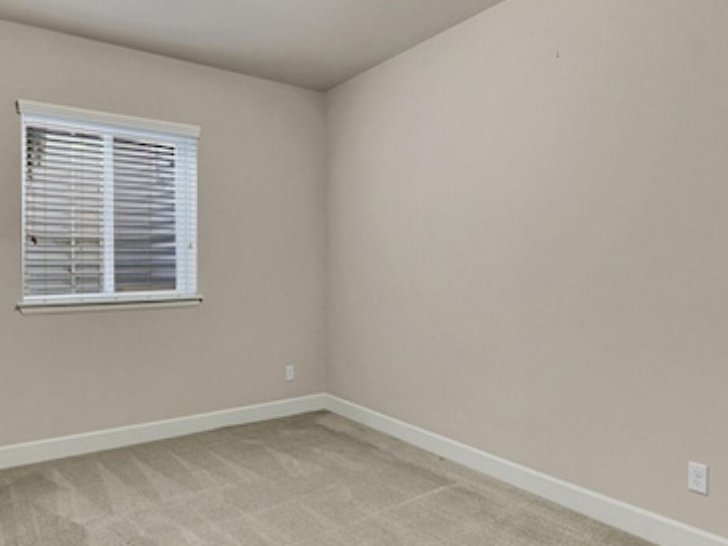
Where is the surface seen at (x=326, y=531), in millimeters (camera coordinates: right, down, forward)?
(-180, 1161, 2501)

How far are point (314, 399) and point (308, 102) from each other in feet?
7.81

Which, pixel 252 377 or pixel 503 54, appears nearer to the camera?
pixel 503 54

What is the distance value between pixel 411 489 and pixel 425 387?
29.9 inches

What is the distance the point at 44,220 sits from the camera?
324cm

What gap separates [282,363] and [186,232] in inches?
49.1

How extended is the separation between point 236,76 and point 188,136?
2.04ft

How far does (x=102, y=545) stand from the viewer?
2.31 meters

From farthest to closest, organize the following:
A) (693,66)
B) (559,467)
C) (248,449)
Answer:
1. (248,449)
2. (559,467)
3. (693,66)

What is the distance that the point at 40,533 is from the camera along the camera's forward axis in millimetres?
2391

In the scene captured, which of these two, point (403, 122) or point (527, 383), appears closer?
point (527, 383)

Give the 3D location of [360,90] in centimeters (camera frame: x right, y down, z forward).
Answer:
(-4, -136, 412)

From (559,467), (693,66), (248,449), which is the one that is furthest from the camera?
(248,449)

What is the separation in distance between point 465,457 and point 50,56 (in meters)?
3.44

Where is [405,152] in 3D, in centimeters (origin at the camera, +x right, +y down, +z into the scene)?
(27, -81, 371)

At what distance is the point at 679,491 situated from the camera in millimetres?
2376

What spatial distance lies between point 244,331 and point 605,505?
254 centimetres

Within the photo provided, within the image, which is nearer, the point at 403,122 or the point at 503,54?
the point at 503,54

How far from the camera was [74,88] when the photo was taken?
3.30 m

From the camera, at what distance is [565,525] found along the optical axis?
8.51 ft

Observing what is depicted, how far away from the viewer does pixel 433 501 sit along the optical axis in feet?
9.26

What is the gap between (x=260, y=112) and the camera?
412 centimetres

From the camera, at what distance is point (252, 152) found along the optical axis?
4076mm
